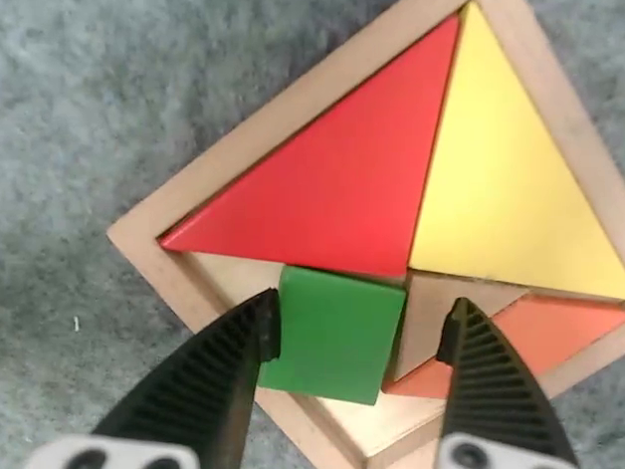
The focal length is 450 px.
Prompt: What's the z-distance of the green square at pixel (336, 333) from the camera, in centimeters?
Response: Its depth is about 12.9 centimeters.

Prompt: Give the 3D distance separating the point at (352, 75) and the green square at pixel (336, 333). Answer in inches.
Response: 2.8 inches

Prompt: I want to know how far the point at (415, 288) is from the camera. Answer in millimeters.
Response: Depth: 130 millimeters.

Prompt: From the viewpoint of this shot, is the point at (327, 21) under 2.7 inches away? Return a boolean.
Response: False

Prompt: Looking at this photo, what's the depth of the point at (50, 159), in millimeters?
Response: Estimated at 130 millimeters.

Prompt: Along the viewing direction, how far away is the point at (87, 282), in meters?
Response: Its depth is about 0.140 meters.

